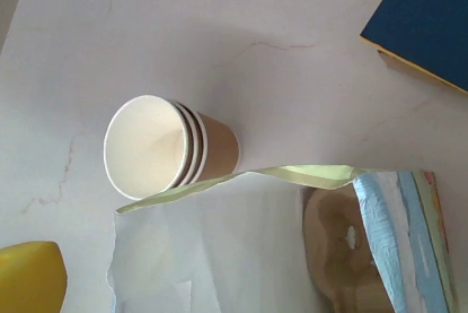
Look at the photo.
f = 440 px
### which direction does the brown cardboard carrier located at (338, 248) need to go to line up with the gripper, right or left as seen in the picture? Format: JSON
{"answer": "left"}

### Would a 50 centimeters advance along the gripper axis move the fingertips beyond the level of the brown cardboard carrier located at (338, 248)? Format: JSON
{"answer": true}

